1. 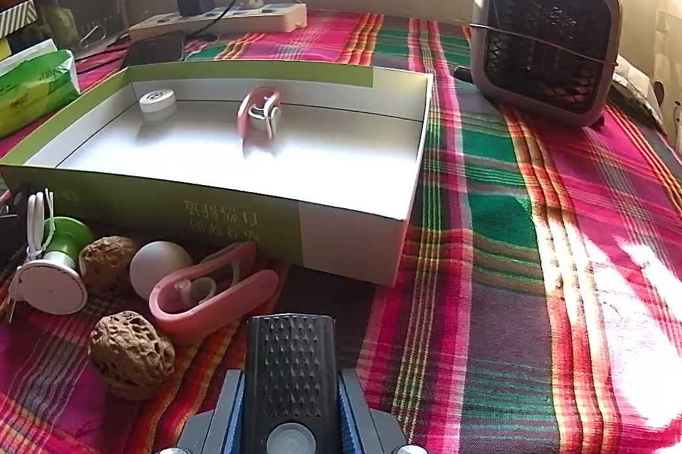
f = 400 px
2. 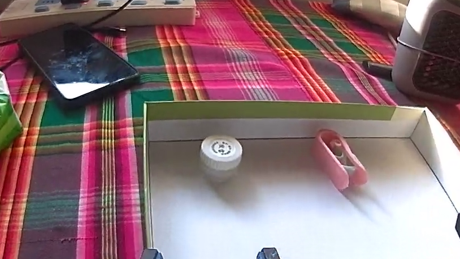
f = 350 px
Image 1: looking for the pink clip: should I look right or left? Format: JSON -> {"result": "left"}
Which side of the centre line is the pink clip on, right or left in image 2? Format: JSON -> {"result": "right"}
